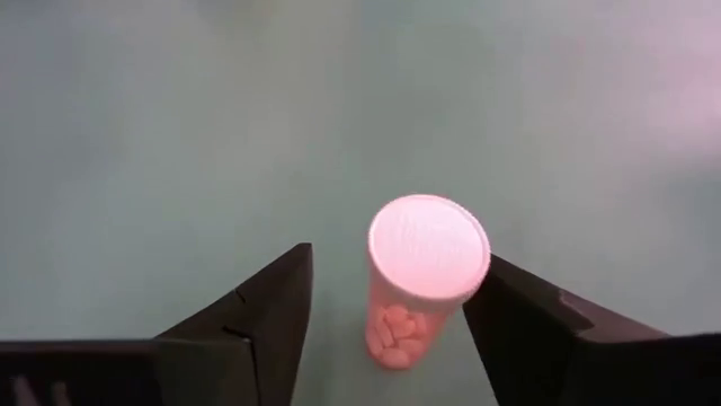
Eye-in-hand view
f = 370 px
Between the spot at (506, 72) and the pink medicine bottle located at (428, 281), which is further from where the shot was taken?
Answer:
the spot at (506, 72)
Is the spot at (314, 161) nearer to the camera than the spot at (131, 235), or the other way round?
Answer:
the spot at (131, 235)
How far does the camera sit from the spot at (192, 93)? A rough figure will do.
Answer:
about 21 centimeters
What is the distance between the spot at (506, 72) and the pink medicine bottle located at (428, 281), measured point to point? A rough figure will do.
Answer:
about 22 centimeters
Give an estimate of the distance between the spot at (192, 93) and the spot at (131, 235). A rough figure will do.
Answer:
about 10 centimeters
